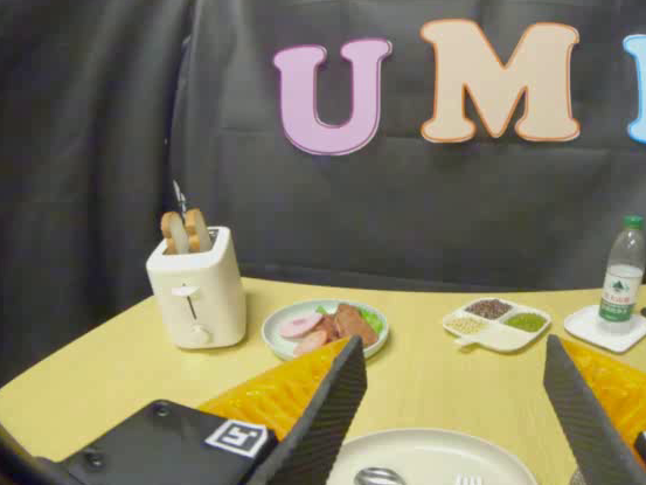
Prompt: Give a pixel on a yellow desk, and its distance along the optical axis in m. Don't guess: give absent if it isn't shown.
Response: (438, 371), 0.51 m

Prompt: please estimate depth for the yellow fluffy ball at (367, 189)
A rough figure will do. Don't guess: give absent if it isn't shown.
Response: absent

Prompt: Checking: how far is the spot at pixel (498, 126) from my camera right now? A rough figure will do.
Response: 0.67 m or so.

